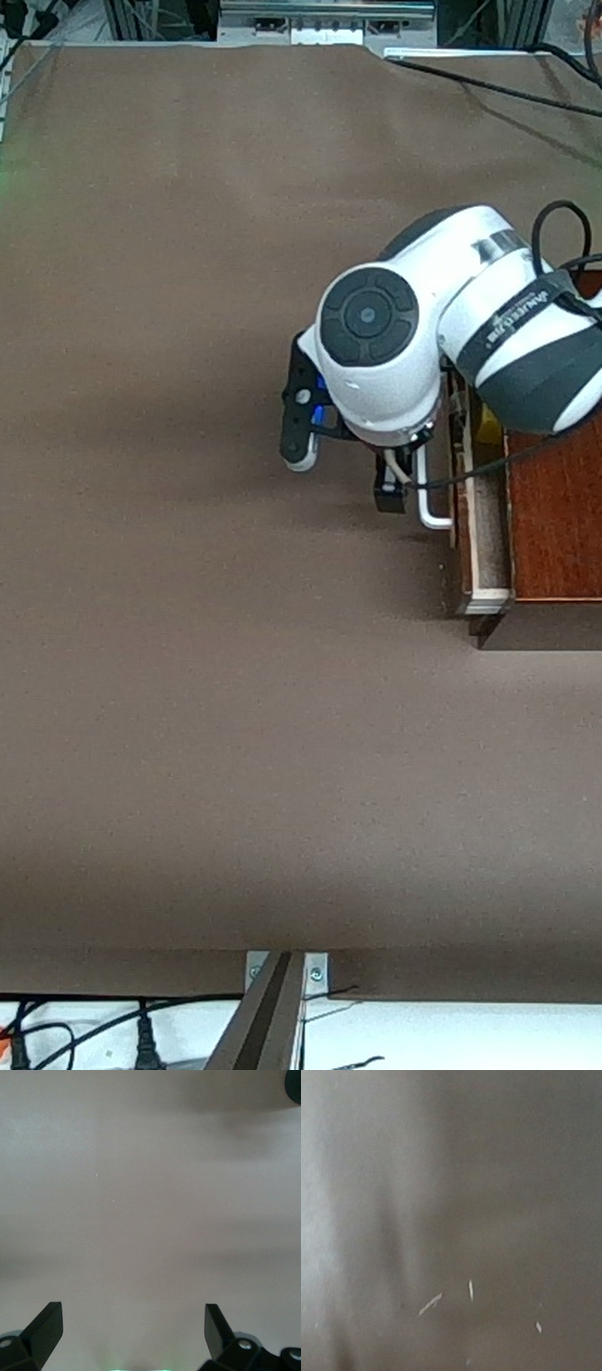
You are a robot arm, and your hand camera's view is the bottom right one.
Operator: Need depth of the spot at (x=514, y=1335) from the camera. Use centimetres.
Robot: Approximately 28.1 centimetres.
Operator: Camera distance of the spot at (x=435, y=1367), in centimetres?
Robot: I'd estimate 27.9 centimetres.
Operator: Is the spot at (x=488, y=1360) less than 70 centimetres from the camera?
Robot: Yep
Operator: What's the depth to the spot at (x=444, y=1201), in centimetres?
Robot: About 26.4 centimetres from the camera.
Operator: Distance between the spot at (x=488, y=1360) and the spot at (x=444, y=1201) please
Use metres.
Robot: That's roughly 0.097 metres.
